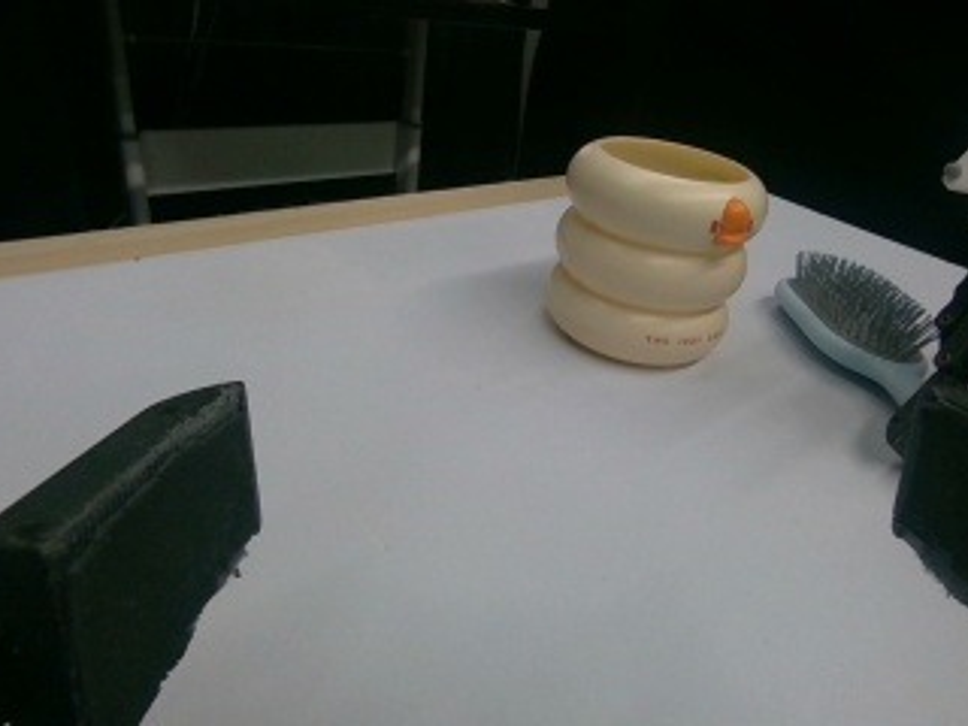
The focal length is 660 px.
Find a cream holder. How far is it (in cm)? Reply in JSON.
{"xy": [657, 225], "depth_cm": 30.4}
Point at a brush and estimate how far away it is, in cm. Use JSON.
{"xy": [863, 322], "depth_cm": 37.5}
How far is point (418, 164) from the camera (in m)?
2.09
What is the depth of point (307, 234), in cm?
43.3
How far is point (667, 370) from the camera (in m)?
0.35
